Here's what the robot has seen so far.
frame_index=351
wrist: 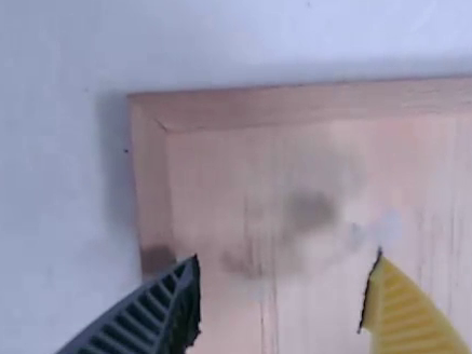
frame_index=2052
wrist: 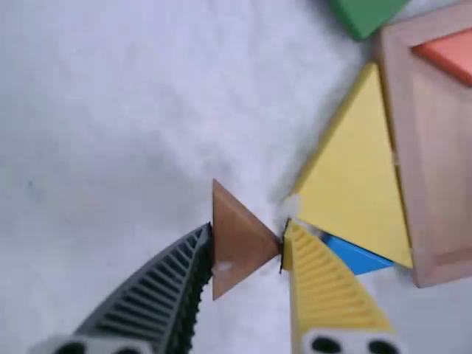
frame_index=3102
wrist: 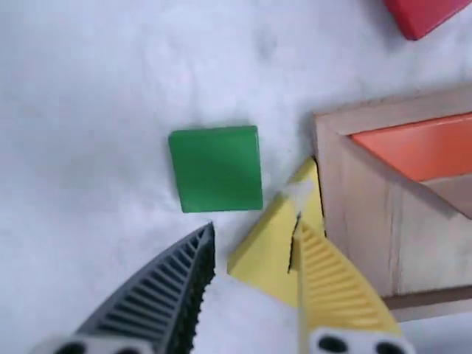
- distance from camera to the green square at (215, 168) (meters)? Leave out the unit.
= 0.139
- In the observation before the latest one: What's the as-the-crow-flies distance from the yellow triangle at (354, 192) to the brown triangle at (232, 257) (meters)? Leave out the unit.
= 0.062
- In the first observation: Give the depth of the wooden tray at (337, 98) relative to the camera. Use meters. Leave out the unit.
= 0.134
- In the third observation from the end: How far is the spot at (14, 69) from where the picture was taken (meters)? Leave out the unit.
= 0.125
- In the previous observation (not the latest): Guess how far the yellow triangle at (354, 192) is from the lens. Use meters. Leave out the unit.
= 0.143
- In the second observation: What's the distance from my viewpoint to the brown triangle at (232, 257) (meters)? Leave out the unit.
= 0.117
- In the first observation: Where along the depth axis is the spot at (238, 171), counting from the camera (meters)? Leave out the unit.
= 0.135
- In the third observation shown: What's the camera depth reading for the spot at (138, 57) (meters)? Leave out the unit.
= 0.127
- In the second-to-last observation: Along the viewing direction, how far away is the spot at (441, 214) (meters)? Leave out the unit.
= 0.154
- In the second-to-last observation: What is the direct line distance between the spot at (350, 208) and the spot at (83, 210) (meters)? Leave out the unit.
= 0.122
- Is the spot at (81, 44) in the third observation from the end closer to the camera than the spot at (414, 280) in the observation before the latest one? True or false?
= True
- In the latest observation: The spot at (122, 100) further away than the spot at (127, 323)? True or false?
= True
